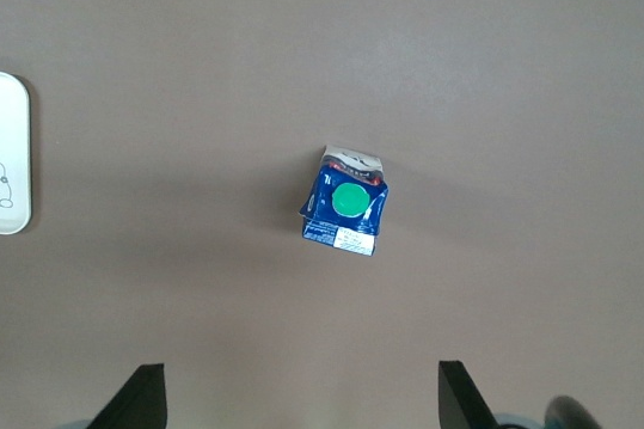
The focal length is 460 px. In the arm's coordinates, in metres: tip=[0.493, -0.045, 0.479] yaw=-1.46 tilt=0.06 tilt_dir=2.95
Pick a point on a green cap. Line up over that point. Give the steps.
Green cap: at (349, 196)
Going straight down, the gripper lands at: (323, 213)
Offset right in the image ≈ 0.025 m
Offset up in the image ≈ 0.016 m
Image right, in the arm's axes = (cos(yaw), sin(yaw)) = (cos(-1.46), sin(-1.46)) = (0.111, -0.994)
Image up, in the arm's axes = (-sin(yaw), cos(yaw)) = (0.994, 0.111)
Move = offset right · image right + offset up · image up = 0.025 · (0.111, -0.994) + 0.016 · (0.994, 0.111) = (0.019, -0.023) m
Goal = tip + move = (0.493, -0.045) + (0.019, -0.023) = (0.512, -0.068) m
Length of the move = √(0.019² + (-0.023)²) = 0.030 m
Lined up to begin with (within 0.02 m)? 0.030 ≥ 0.02, so no
